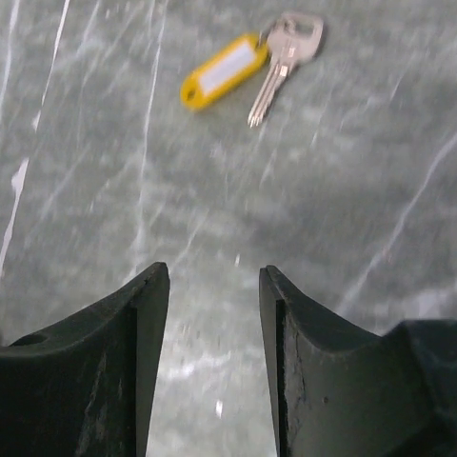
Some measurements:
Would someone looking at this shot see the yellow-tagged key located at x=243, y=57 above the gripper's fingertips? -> Yes.
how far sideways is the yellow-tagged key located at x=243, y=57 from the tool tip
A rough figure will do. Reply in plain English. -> For the yellow-tagged key located at x=243, y=57: 10 millimeters to the right.
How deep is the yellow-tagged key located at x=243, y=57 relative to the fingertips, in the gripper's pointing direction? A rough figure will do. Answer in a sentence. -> It's 90 millimeters.
